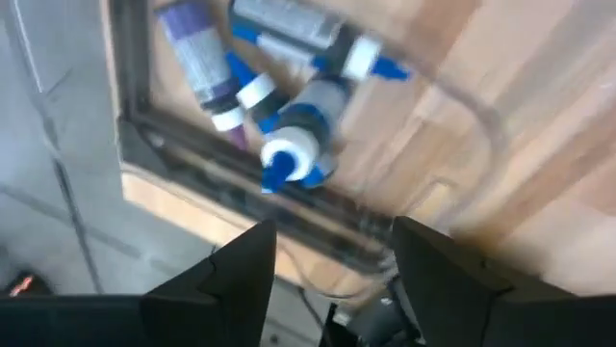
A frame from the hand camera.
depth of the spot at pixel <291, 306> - 223.5 cm
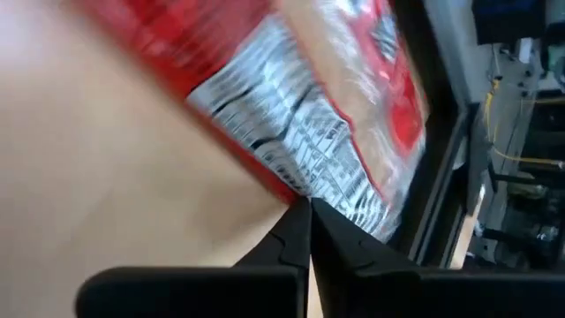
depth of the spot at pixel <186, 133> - 8.3 cm
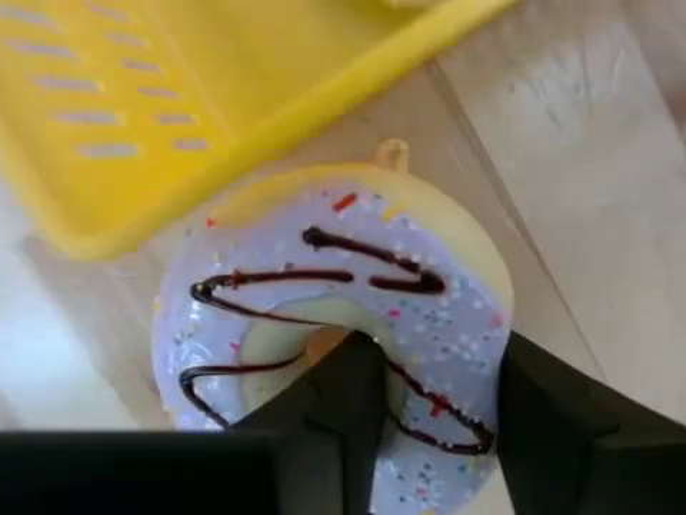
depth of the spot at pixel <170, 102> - 12.4 cm
